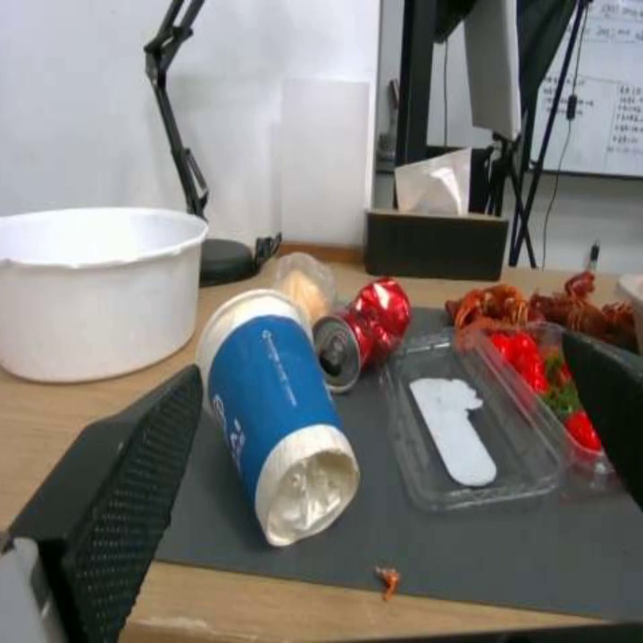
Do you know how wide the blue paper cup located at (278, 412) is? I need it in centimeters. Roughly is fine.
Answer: Approx. 7cm.
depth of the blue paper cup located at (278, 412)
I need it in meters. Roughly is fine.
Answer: Approx. 0.25m.
